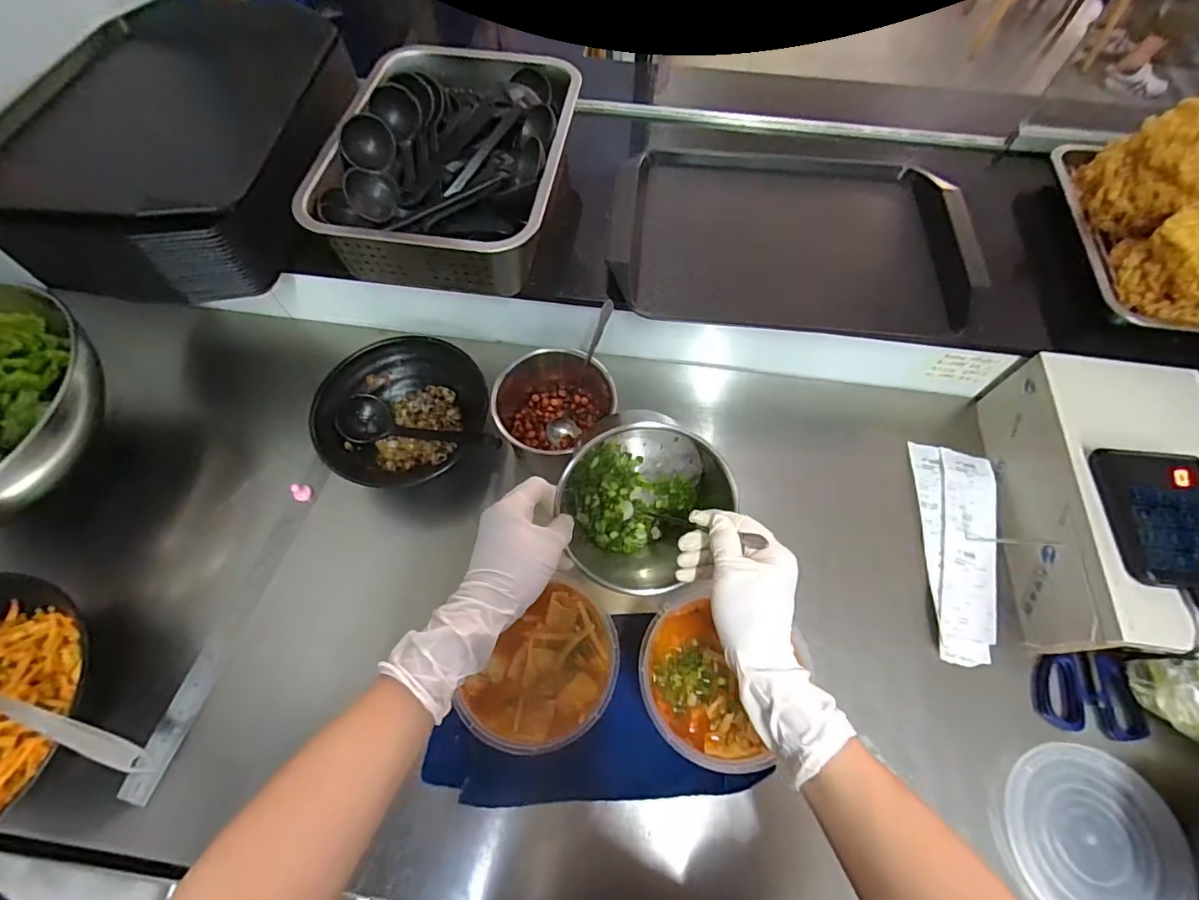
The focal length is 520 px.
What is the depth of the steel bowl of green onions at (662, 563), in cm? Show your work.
Opposite edges: (553, 504), (738, 504)
Actual size ≈ 19.3 cm
Size in the image = 738 − 553 = 185 px
Depth = focal length × actual size / size in the image = 520 × 19.3 / 185 = 54.2 cm
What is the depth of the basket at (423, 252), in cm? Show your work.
Opposite edges: (300, 185), (556, 185)
Actual size ≈ 31.8 cm
Size in the image = 556 − 300 = 256 px
Depth = focal length × actual size / size in the image = 520 × 31.8 / 256 = 64.6 cm
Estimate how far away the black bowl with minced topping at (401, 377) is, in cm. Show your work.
Opposite edges: (309, 412), (487, 411)
Actual size ≈ 21.1 cm
Size in the image = √((487 − 309)² + (412 − 411)²) = 178 px
Depth = focal length × actual size / size in the image = 520 × 21.1 / 178 = 61.6 cm
